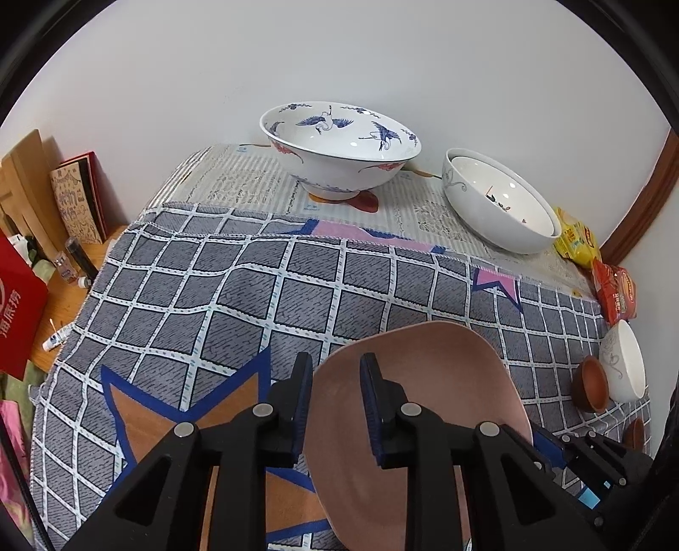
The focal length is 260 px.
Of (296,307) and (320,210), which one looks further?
(320,210)

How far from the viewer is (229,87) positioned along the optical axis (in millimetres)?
269

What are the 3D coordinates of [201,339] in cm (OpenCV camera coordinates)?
(-8.4, 2.8, 14.9)

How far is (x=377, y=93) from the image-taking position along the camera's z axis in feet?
0.93

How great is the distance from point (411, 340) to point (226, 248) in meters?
0.17

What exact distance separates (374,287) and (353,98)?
288 mm

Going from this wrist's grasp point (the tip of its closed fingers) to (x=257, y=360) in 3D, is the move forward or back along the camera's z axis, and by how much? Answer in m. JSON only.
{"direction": "forward", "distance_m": 0.034}

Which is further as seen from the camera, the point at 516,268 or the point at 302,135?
the point at 302,135

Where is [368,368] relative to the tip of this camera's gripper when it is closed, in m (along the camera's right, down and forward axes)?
(0.015, -0.004, -0.023)

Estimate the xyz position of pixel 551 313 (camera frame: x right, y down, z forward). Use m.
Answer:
(0.271, 0.024, 0.244)

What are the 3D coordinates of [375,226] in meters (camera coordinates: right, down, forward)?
(0.044, -0.074, 0.272)

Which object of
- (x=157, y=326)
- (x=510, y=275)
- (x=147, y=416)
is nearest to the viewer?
(x=147, y=416)

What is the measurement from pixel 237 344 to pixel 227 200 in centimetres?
18.0

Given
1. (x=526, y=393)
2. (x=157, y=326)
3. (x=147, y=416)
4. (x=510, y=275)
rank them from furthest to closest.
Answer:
(x=510, y=275)
(x=526, y=393)
(x=157, y=326)
(x=147, y=416)

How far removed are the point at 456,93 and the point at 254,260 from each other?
365 mm

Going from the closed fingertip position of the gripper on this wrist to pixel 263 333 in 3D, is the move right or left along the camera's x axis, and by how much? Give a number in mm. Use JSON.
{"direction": "left", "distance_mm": 49}

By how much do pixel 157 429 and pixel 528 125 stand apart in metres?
0.58

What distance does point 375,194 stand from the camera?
314mm

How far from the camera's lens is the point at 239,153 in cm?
32.5

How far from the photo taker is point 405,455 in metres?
0.06

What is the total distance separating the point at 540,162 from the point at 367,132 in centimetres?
33.3

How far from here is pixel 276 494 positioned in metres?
0.12

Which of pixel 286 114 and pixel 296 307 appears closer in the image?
pixel 296 307

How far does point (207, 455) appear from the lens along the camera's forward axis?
0.06m

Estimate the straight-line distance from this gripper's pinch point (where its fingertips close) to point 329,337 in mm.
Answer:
54

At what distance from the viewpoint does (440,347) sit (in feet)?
0.53

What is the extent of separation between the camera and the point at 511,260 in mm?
284
